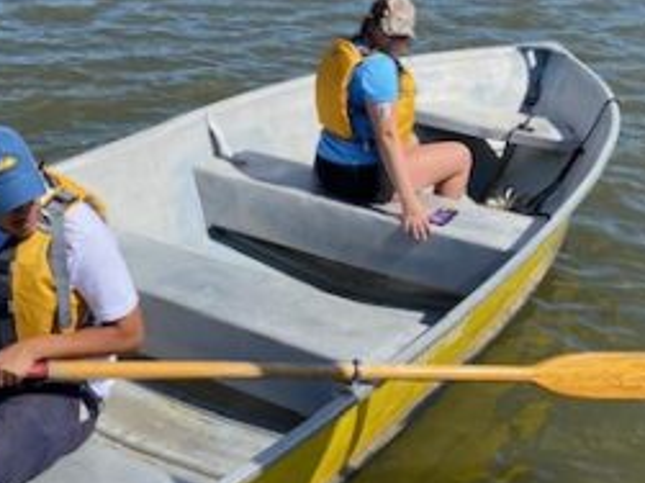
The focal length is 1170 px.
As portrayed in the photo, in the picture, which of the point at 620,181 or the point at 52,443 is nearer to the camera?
the point at 52,443

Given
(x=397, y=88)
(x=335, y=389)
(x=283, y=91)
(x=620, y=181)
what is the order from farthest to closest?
(x=620, y=181), (x=283, y=91), (x=397, y=88), (x=335, y=389)

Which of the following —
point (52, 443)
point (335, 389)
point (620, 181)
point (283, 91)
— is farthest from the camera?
point (620, 181)

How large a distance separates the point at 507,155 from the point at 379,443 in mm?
3093

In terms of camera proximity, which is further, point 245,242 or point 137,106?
point 137,106

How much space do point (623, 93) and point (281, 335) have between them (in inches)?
276

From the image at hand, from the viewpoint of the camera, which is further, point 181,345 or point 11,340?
point 181,345

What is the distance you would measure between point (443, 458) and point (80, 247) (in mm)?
2761

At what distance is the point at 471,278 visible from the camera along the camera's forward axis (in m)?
6.73

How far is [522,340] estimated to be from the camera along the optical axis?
7.59 meters

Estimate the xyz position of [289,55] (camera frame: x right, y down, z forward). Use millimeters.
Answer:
(-345, -1906, 11973)

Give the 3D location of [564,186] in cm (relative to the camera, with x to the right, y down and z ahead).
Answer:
(159, -37, 797)

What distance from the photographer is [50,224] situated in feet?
14.2

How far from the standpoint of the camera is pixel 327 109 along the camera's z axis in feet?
23.0

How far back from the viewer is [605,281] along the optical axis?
27.3ft

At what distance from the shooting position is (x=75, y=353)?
4.43 m

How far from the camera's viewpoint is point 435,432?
653cm

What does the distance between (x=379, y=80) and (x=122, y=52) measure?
5570 millimetres

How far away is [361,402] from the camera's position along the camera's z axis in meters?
5.09

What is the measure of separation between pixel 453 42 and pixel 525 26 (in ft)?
3.38

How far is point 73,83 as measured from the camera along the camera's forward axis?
1062cm

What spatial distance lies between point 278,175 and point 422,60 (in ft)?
6.01

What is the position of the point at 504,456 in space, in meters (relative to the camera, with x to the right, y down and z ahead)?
(0.97, 1.16, 6.48)
